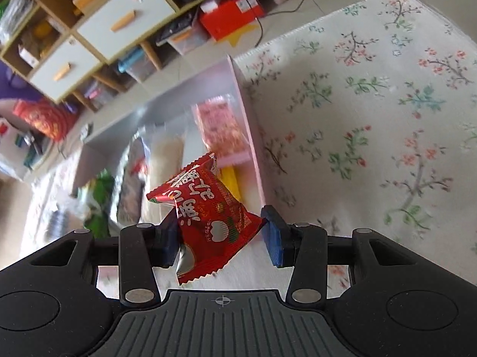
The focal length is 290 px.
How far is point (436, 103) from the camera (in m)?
0.193
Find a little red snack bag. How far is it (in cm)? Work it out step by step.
Pixel: (208, 209)
Edges: (169, 179), (229, 261)
Apparent span = sqrt((229 - 169)**2 + (261 - 179)**2) = 102 px
Real span ~ 4.7 cm
Distance from the camera = focal length * real span / apparent span = 290 * 4.7 / 102 = 13.4 cm
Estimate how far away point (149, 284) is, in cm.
6.2
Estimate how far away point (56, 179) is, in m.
0.481
